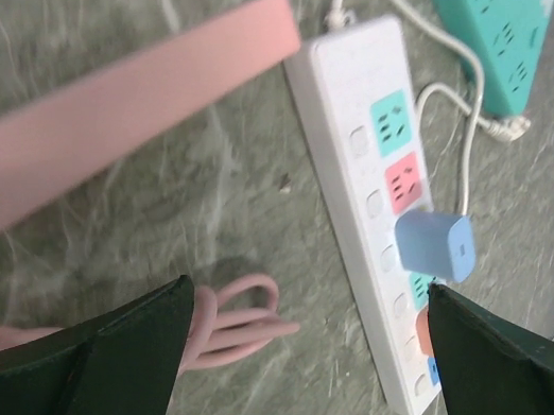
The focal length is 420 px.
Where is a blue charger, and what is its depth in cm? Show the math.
Position in the image: (436, 244)
Edges: (396, 241), (474, 250)
Span in the image = sqrt((474 - 396)^2 + (250 - 241)^2) = 79 px
Real span ≈ 5.2 cm
Depth = focal length * real span / span in the image = 420 * 5.2 / 79 = 27.6 cm
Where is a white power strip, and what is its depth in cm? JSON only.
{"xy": [349, 74], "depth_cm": 23.4}
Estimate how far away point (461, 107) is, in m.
0.365
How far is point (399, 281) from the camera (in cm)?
30.0
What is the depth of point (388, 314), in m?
0.297
